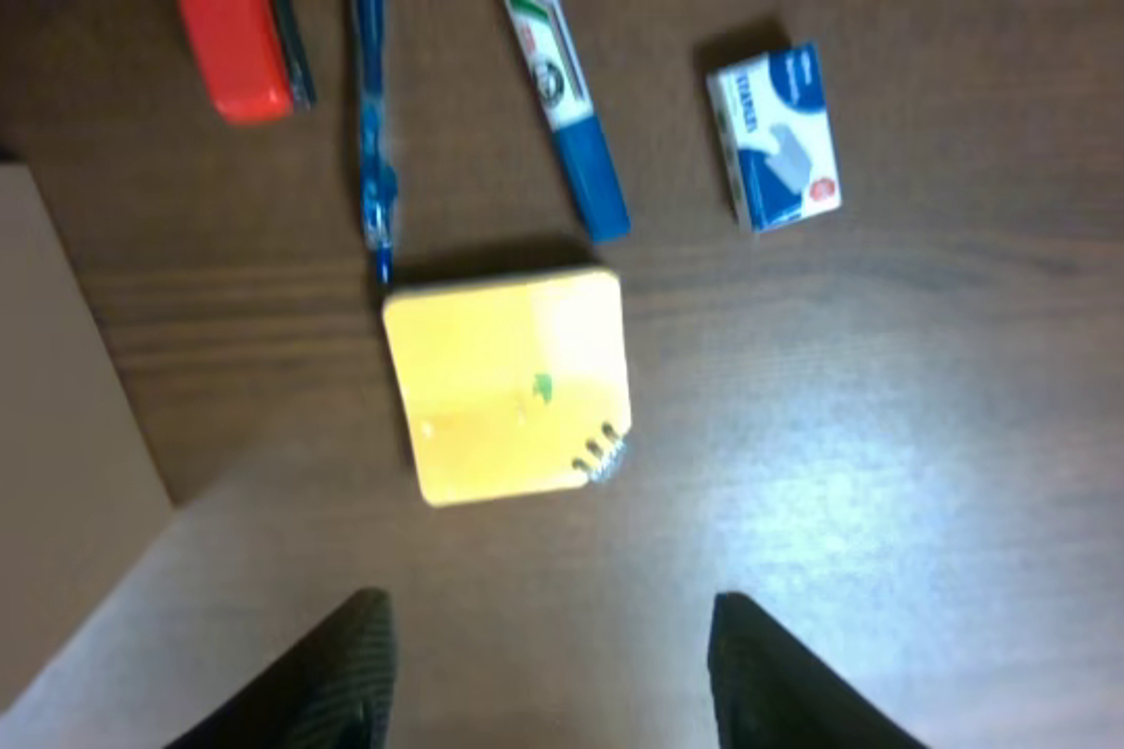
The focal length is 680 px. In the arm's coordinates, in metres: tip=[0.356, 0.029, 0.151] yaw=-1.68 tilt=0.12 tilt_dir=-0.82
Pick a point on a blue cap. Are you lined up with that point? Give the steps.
Blue cap: pixel (581, 142)
Where the gripper would land: (522, 336)
Error right in the image ≈ 0.020 m
Error up in the image ≈ 0.063 m
Image right, in the arm's axes = (cos(yaw), sin(yaw)) = (cos(-1.68), sin(-1.68)) = (-0.109, -0.994)
Image up, in the arm's axes = (-sin(yaw), cos(yaw)) = (0.994, -0.109)
Move = error right × image right + error up × image up = 0.020 × (-0.109, -0.994) + 0.063 × (0.994, -0.109) = (0.060, -0.027) m
Goal = tip + move = (0.356, 0.029) + (0.060, -0.027) = (0.416, 0.002) m
Length of the move = √(0.060² + (-0.027)²) = 0.066 m
Lined up (within 0.02 m)? 0.066 ≥ 0.02, so no
